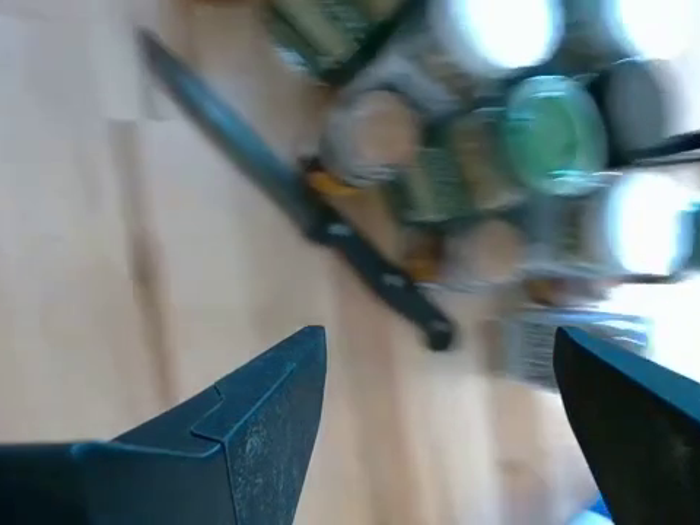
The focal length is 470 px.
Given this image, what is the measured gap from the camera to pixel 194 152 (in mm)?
223

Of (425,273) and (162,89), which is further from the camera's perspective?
(425,273)

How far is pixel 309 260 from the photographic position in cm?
24.4

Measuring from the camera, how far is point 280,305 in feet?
0.78

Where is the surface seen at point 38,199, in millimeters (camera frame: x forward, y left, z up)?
(200, 123, 25)

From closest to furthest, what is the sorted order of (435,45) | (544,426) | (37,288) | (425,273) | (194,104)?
(435,45) → (37,288) → (194,104) → (425,273) → (544,426)

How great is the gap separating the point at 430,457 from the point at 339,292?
0.368ft

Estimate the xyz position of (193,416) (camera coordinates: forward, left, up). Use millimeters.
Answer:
(67, 21, -21)

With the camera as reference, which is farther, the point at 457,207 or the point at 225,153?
the point at 225,153

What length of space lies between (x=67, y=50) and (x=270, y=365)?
7.47 inches

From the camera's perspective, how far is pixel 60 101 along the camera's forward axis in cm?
20.4

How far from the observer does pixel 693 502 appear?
0.06 meters

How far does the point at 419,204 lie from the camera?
0.23 meters

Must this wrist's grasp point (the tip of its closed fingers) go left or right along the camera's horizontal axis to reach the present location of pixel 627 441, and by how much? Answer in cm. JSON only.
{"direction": "right", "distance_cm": 2.4}

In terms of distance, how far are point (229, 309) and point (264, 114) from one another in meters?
0.10

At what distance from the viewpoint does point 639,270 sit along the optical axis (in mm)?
191

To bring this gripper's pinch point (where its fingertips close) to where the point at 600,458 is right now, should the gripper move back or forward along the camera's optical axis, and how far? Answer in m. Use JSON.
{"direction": "back", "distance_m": 0.026}

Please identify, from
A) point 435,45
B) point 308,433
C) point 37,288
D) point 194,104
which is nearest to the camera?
point 308,433

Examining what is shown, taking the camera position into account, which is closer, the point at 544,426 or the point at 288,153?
the point at 288,153

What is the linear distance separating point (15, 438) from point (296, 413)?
0.549ft

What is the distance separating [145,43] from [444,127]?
137 millimetres

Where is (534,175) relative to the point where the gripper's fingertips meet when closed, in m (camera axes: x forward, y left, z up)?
(0.061, -0.047, 0.051)

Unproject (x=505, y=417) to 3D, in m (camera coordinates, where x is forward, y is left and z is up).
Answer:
(0.292, -0.099, -0.099)

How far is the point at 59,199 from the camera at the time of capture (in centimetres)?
20.3

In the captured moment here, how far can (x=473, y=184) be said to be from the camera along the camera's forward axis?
0.19 metres

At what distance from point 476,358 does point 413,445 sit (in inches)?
2.53

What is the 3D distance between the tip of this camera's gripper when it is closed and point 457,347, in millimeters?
179
